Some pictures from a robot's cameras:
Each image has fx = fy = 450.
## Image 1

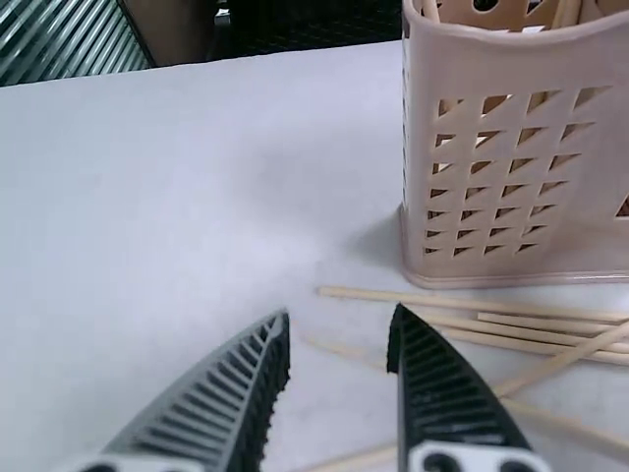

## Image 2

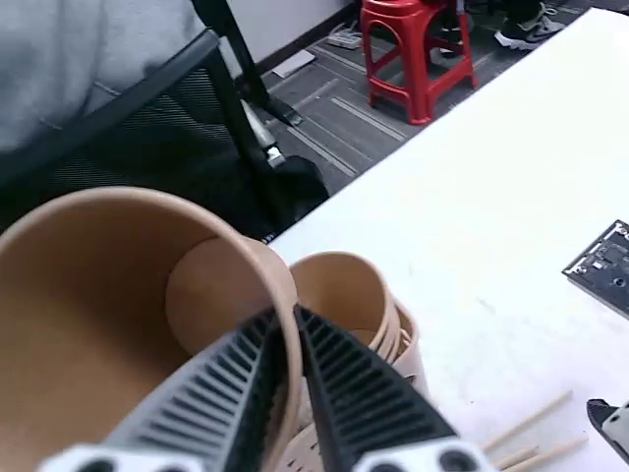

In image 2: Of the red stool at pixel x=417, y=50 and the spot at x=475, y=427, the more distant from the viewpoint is the red stool at pixel x=417, y=50.
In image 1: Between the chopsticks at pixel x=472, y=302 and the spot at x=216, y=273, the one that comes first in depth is the chopsticks at pixel x=472, y=302.
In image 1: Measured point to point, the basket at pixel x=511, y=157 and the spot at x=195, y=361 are 0.179 metres apart.
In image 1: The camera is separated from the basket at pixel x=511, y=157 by 0.168 metres.
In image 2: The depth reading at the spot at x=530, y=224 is 0.410 metres.
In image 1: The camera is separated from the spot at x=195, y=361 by 0.235 metres.
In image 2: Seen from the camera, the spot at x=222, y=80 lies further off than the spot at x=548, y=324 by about 0.245 metres.
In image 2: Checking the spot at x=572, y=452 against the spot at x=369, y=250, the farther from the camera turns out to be the spot at x=369, y=250.
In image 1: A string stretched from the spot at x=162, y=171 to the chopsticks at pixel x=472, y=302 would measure 0.226 metres.
